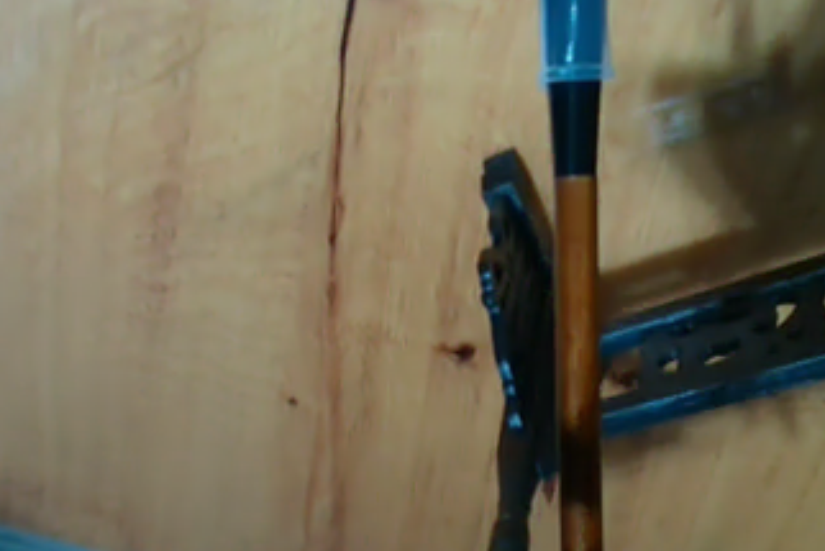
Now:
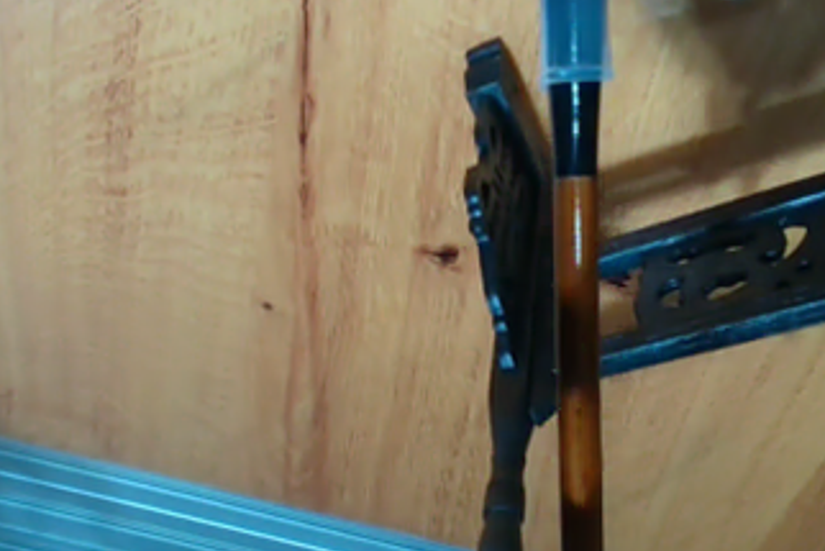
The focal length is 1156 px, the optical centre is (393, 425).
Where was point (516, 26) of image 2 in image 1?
[528, 139]
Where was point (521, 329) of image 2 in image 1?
[530, 393]
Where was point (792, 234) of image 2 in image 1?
[783, 309]
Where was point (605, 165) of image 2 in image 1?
[610, 264]
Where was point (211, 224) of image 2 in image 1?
[243, 320]
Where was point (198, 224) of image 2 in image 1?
[231, 320]
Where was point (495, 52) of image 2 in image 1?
[510, 160]
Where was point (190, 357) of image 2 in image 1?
[217, 453]
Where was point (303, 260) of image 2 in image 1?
[328, 356]
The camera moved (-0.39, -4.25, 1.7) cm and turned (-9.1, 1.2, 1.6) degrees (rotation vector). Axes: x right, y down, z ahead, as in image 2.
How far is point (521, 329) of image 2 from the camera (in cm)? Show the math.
Same point in image 1: (530, 393)
Lens distortion: small
With the camera's turn undone = (530, 393) rotated by (9.1, -1.2, -1.6) degrees = (504, 204)
Parallax in y = 204 - 329 = -125 px
Pixels from centre = 204 - 425 = -221 px
Depth = (focal length * move down - pixels from centre * move ahead) / parallax = (1156 * (-4.25) - (-221) * 1.7) / (-125) = (-4913 - (-375.7)) / (-125) = -4537.3 / (-125) = 36.3 cm
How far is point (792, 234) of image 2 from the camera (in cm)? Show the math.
Same point in image 1: (783, 309)
Lens distortion: small
With the camera's turn undone = (783, 309) rotated by (9.1, -1.2, -1.6) degrees = (761, 109)
Parallax in y = 109 - 234 = -125 px
Pixels from centre = 109 - 425 = -316 px
Depth = (focal length * move down - pixels from centre * move ahead) / parallax = (1156 * (-4.25) - (-316) * 1.7) / (-125) = (-4913 - (-537.2)) / (-125) = -4375.8 / (-125) = 35.0 cm
